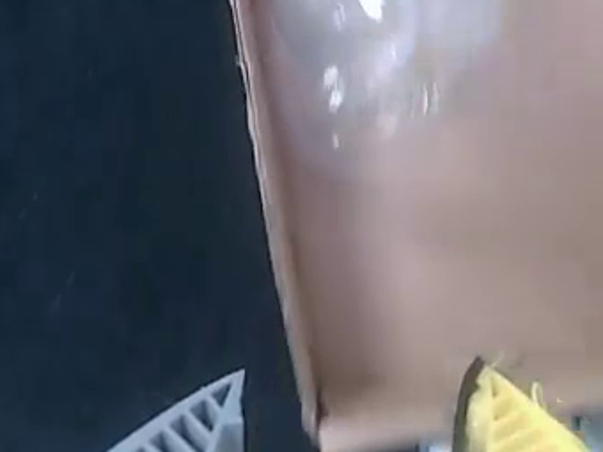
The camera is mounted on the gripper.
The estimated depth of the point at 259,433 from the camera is twenty-one centimetres.
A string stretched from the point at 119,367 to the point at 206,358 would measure two centimetres.
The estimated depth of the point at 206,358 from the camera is twenty-one centimetres.
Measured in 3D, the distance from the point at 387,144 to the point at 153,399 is nine centimetres.
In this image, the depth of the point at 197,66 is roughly twenty-three centimetres.
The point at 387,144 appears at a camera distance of twenty-two centimetres.
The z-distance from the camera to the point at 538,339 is twenty-one centimetres.
